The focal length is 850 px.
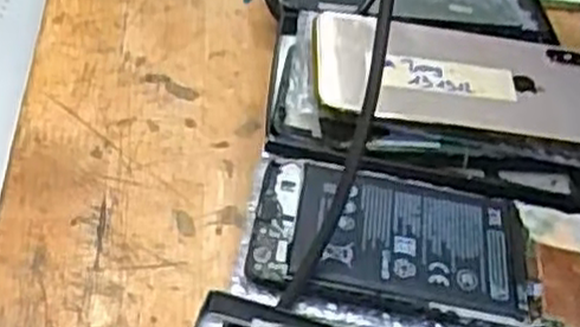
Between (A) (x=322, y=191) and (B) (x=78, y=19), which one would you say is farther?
(B) (x=78, y=19)

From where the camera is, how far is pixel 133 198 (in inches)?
15.82

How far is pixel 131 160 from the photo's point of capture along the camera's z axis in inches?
16.38

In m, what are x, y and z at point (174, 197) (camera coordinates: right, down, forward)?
(-0.055, 0.016, 0.405)

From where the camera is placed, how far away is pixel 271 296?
1.143 ft

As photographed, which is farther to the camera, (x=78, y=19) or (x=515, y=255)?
(x=78, y=19)

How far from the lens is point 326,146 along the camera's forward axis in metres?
0.407

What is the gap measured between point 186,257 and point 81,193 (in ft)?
0.195

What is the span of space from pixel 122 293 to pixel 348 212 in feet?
0.340

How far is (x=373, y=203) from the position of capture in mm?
382

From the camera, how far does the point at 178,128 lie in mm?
437

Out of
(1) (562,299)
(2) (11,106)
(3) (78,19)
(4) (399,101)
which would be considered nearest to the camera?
(1) (562,299)

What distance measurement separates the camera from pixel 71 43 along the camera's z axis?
0.468 m

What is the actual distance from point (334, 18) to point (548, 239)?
147 mm

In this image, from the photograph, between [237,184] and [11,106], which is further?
[11,106]

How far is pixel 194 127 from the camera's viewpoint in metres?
0.441

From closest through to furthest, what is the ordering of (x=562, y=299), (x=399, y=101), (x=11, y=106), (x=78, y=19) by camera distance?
1. (x=562, y=299)
2. (x=399, y=101)
3. (x=78, y=19)
4. (x=11, y=106)

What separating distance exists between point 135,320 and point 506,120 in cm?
19.3

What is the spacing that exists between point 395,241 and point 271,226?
0.054 m

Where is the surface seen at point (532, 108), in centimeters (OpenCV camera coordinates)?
(11.6, -2.7, 41.1)

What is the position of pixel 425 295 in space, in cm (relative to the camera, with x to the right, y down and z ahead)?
(5.6, 5.4, 35.2)

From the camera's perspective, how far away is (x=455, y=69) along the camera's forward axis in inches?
16.71
